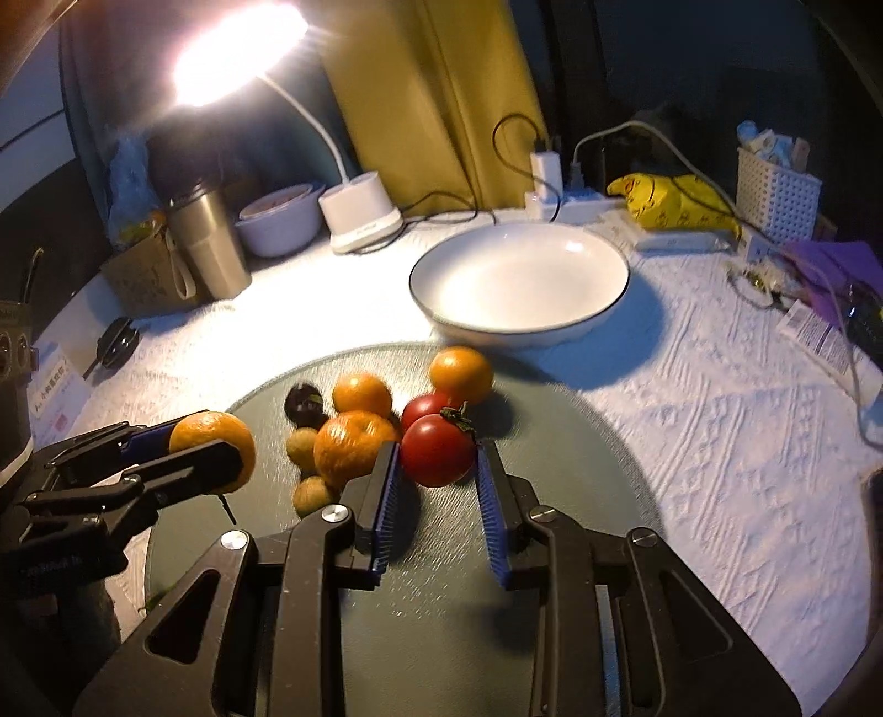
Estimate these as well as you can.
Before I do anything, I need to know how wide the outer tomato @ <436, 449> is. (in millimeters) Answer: 25 mm, roughly.
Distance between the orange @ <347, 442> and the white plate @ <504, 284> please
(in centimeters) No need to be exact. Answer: 19 cm or so.
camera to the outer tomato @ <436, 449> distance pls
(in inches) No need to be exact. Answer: Approximately 4 in.
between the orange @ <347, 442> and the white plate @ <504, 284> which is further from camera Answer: The white plate is the farther one.
